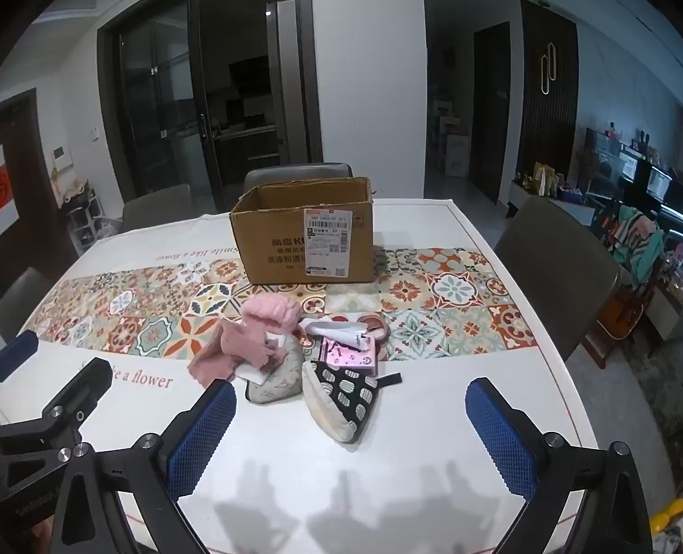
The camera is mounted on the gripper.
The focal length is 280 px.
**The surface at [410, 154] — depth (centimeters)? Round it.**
roughly 146 cm

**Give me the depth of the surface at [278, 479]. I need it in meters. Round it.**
roughly 0.24 m

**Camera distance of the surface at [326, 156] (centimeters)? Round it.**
roughly 150 cm

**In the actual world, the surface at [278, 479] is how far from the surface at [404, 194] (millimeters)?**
roughly 1618 mm

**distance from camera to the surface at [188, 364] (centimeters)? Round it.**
roughly 37 cm

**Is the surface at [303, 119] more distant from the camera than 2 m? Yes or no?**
no

